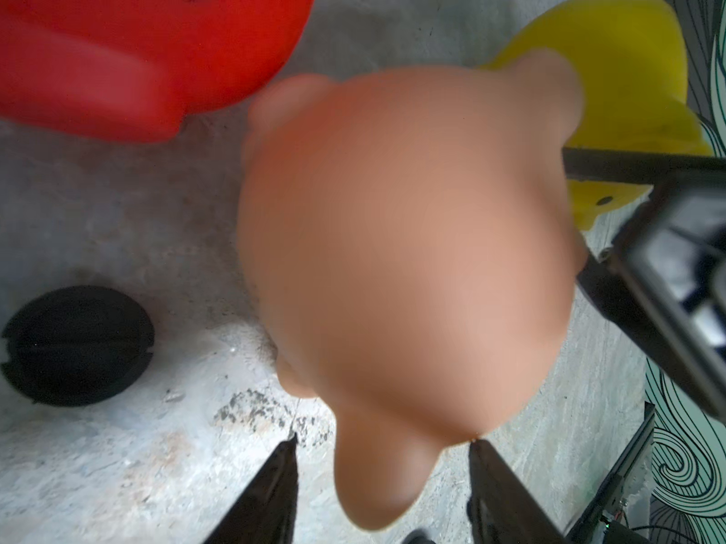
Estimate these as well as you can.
Is the yellow piggy bank seen at (620, 61) nearer than 90 millimeters to the camera or not? -> Nope
Is the separation between the spot at pixel (71, 395) and the camera under 70 millimeters? -> Nope
Ranking the spot at pixel (344, 473) and the spot at pixel (325, 477) by distance from the camera, which comes out farther? -> The spot at pixel (325, 477)
Find the distance between the spot at pixel (201, 312) and the camera. -> 124 millimeters
Which is at less depth: the spot at pixel (121, 28) or the spot at pixel (314, 460)? -> The spot at pixel (121, 28)
The spot at pixel (314, 460) from the yellow piggy bank seen at (620, 61), distance? -> 240 millimeters
